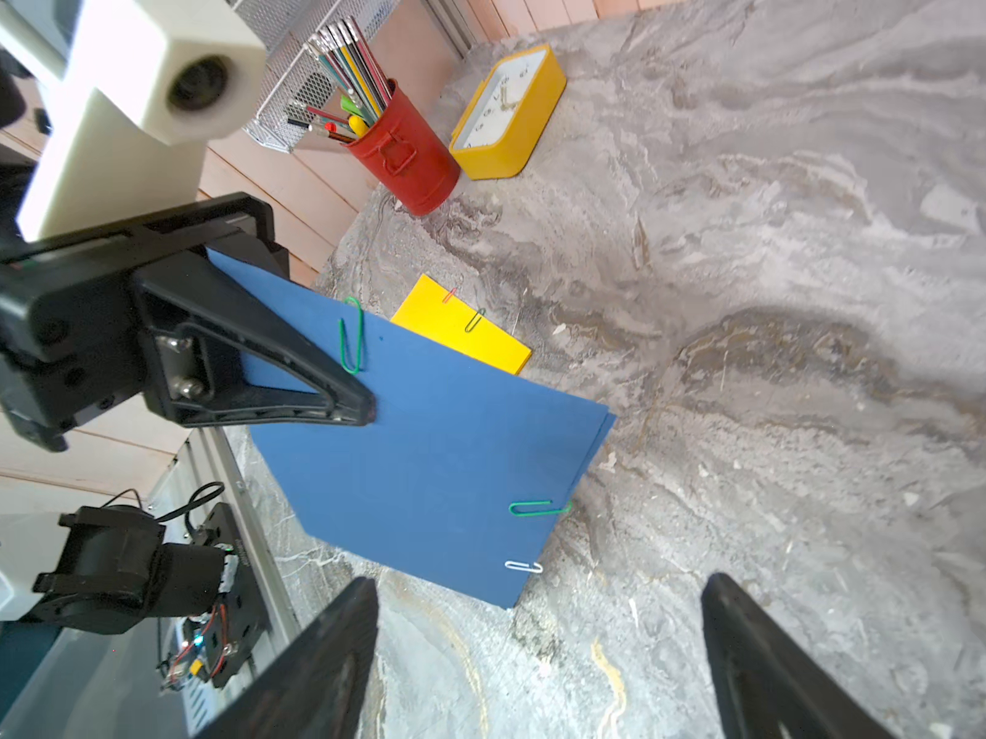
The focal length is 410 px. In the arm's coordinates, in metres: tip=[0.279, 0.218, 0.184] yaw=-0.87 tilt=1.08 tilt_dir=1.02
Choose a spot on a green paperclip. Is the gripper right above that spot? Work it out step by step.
Green paperclip: pixel (346, 363)
Where the gripper would land: (705, 614)
Gap right in the picture ≈ -0.075 m
Gap up in the picture ≈ 0.071 m
Picture right, in the arm's axes = (cos(yaw), sin(yaw)) = (cos(-0.87), sin(-0.87)) = (0.645, -0.764)
Picture up, in the arm's axes = (-sin(yaw), cos(yaw)) = (0.764, 0.645)
Move = gap right × picture right + gap up × picture up = -0.075 × (0.645, -0.764) + 0.071 × (0.764, 0.645) = (0.006, 0.103) m
New position = tip + move = (0.279, 0.218) + (0.006, 0.103) = (0.285, 0.321) m
Length of the move = √(0.006² + 0.103²) = 0.103 m
Lined up (within 0.02 m)? 0.103 ≥ 0.02, so no
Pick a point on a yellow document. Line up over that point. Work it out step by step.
Yellow document: pixel (432, 314)
Where the gripper would land: (705, 614)
Gap right in the picture ≈ -0.243 m
Gap up in the picture ≈ 0.270 m
Picture right, in the arm's axes = (cos(yaw), sin(yaw)) = (cos(-0.87), sin(-0.87)) = (0.645, -0.764)
Picture up, in the arm's axes = (-sin(yaw), cos(yaw)) = (0.764, 0.645)
Move = gap right × picture right + gap up × picture up = -0.243 × (0.645, -0.764) + 0.270 × (0.764, 0.645) = (0.050, 0.360) m
New position = tip + move = (0.279, 0.218) + (0.050, 0.360) = (0.329, 0.578) m
Length of the move = √(0.050² + 0.360²) = 0.363 m
Lined up before moving (within 0.02 m)? 0.363 ≥ 0.02, so no
